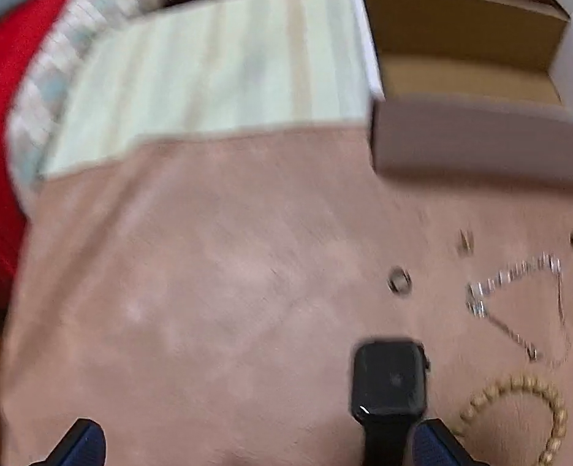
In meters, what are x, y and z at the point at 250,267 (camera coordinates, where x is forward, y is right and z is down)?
(0.224, -0.022, 0.020)

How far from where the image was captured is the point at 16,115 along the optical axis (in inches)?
11.36

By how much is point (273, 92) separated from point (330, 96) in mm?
43

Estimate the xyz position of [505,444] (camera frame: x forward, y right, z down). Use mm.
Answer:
(160, 127, 109)

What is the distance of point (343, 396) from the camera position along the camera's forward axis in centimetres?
18.6

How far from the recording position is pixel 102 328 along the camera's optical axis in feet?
0.728

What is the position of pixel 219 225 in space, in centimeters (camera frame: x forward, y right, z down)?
(23.8, -4.2, -0.5)

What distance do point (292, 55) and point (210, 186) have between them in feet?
0.453

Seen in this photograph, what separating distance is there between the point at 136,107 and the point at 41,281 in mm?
166

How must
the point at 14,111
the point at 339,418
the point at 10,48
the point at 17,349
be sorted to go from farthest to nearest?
the point at 10,48, the point at 14,111, the point at 17,349, the point at 339,418

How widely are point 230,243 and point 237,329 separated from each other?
54 millimetres

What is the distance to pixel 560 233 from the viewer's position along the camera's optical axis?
0.203 meters

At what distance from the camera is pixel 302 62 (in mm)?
287

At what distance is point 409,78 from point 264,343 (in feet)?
0.726

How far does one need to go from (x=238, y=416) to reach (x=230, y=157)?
0.169 m

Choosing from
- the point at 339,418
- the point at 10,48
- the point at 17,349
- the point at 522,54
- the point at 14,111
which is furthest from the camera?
the point at 10,48

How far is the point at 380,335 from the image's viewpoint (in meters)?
0.197

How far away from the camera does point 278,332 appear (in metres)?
0.206

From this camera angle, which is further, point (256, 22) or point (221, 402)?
point (256, 22)

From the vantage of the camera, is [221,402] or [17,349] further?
[17,349]

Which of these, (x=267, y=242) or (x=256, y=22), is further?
(x=256, y=22)

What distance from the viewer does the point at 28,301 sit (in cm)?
23.9

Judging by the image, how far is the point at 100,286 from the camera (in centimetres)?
23.4
